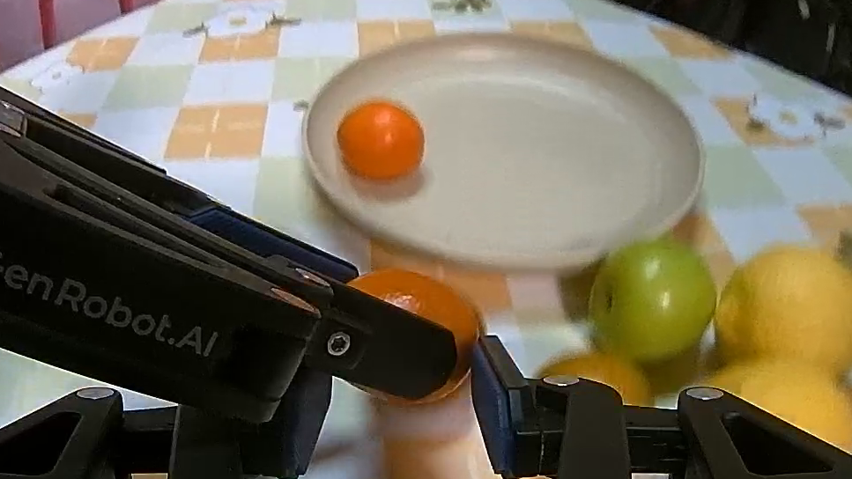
- If the yellow fruit located at column 790, row 303 were pushed sideways toward the image's nearest edge, would it go right or left?
- Right
- Making a collage where they overlap and the real depth order is kept, which of the orange fruit located at column 379, row 136 or the yellow fruit located at column 790, row 303 goes behind?
- The orange fruit
- Drawing a vertical divider line midway between the orange fruit located at column 379, row 136 and the green fruit located at column 653, row 291, which side of it is the orange fruit located at column 379, row 136 on, right or left?
- Left
- Of left or right, which half of the picture lacks the part of the plate located at column 555, row 159?
- Left
- Seen from the camera, is the motion right or left when the hand shifts sideways from where the green fruit located at column 653, row 291 is to where the orange fruit located at column 379, row 136 is?
- Left
- For someone looking through this camera's viewfinder, is the yellow fruit located at column 790, row 303 on their left or right?
- Right
